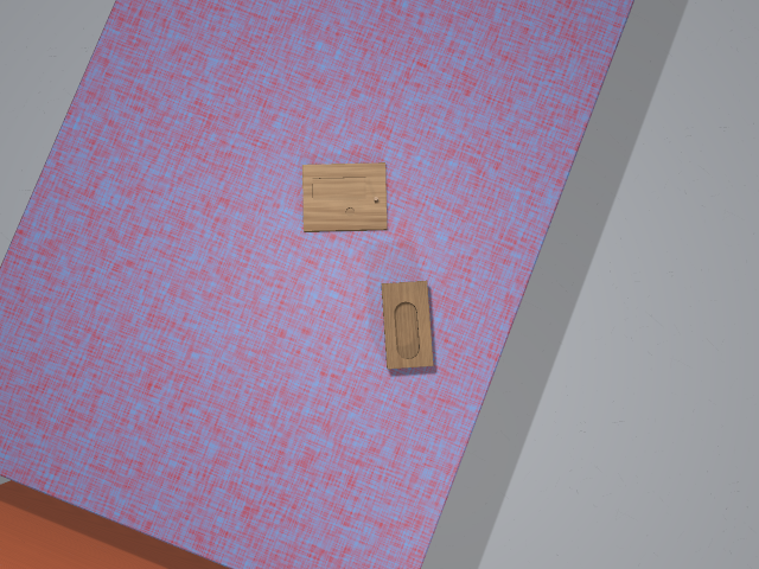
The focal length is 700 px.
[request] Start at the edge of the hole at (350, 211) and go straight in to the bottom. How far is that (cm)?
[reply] 0.5
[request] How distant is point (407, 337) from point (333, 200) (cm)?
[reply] 16.5
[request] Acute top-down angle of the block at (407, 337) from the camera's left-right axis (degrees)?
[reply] 86
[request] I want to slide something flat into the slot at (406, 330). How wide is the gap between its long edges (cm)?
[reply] 2.3
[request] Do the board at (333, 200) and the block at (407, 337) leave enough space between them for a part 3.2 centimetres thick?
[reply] Yes
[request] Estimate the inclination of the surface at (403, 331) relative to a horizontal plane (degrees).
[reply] 0
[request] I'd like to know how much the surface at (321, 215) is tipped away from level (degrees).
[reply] 0
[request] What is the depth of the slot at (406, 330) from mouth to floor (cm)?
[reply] 1.4
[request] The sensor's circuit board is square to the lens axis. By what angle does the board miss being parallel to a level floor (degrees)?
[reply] 4
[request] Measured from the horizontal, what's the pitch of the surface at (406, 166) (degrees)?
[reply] 0
